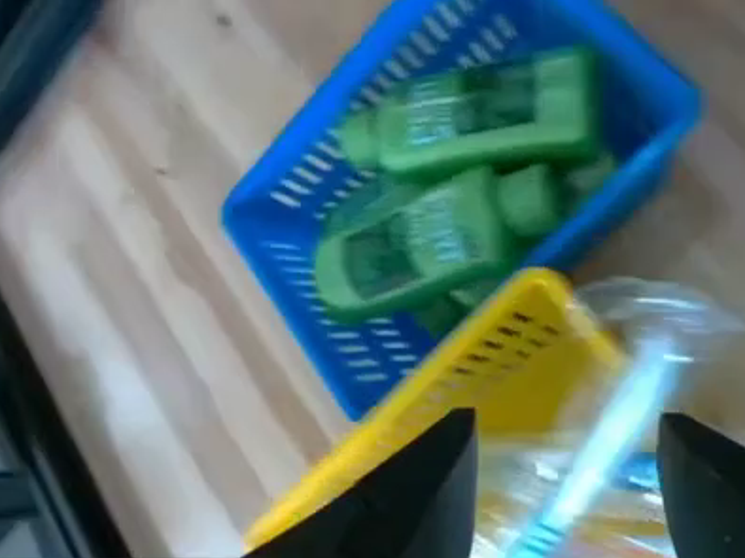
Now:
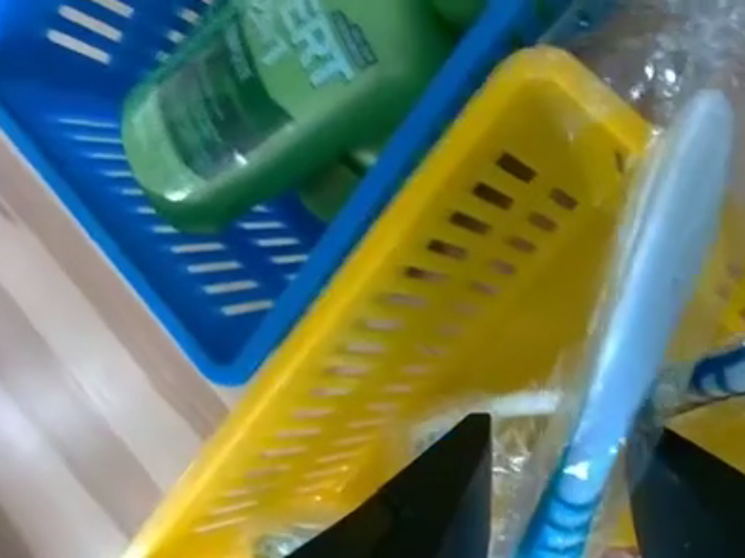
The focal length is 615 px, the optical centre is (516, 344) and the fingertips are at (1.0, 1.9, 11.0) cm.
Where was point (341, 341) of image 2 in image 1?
[411, 406]
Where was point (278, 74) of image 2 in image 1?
[418, 251]
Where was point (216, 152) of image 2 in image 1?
[374, 286]
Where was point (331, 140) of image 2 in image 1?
[440, 289]
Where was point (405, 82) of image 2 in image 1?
[491, 267]
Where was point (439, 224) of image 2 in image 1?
[476, 346]
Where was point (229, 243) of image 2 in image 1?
[362, 334]
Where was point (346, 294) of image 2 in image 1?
[420, 379]
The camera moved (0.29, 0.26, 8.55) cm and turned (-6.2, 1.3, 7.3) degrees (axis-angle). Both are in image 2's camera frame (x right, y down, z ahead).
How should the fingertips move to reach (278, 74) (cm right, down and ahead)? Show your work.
Same point in image 1: (418, 251)
Lens distortion: small
With the camera's turn undone = (418, 251) rotated by (6.2, -1.3, -7.3) degrees = (386, 196)
Shift in y = 196 - 74 = 122 px
Pixels from centre = 196 - 344 = -148 px
Depth = (focal length * move down - pixels from centre * move ahead) / shift = (615 * 0.26 - (-148) * 8.55) / 122 = (159.9 - (-1265.4)) / 122 = 1425.3 / 122 = 11.7 cm
Right of the camera = (x - centre x) * depth / focal length = (278 - 516) * 11.7 / 615 = -4.5 cm
Down from the camera = (y - centre y) * depth / focal length = (74 - 344) * 11.7 / 615 = -5.1 cm
From the fingertips = (right, down, depth) - fingertips = (-4.5, -5.1, 11.7) - (1.0, 1.9, 11.0) = (-5.5, -7.0, 0.7) cm
Would the fingertips close on that exact spot? no
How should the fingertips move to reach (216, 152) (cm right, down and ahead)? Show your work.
Same point in image 1: (374, 286)
Lens distortion: small
With the camera's turn undone = (374, 286) rotated by (6.2, -1.3, -7.3) degrees = (346, 238)
Shift in x = 346 - 216 = 130 px
Pixels from centre = 346 - 516 = -170 px
Depth = (focal length * move right - pixels from centre * move ahead) / shift = (615 * 0.29 - (-170) * 8.55) / 130 = (178.35 - (-1453.5)) / 130 = 1631.85 / 130 = 12.6 cm
Right of the camera = (x - centre x) * depth / focal length = (216 - 516) * 12.6 / 615 = -6.1 cm
Down from the camera = (y - centre y) * depth / focal length = (152 - 344) * 12.6 / 615 = -3.9 cm
From the fingertips = (right, down, depth) - fingertips = (-6.1, -3.9, 12.6) - (1.0, 1.9, 11.0) = (-7.1, -5.8, 1.6) cm
Would the fingertips close on that exact spot? no
